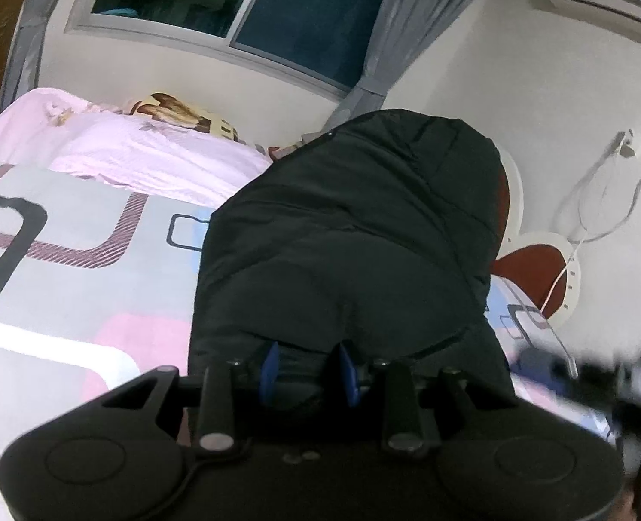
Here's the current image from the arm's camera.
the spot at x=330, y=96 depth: 1.666 m
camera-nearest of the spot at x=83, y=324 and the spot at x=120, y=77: The spot at x=83, y=324
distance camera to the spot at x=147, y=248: 0.322 m
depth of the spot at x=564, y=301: 0.919 m
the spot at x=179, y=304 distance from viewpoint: 0.288 m
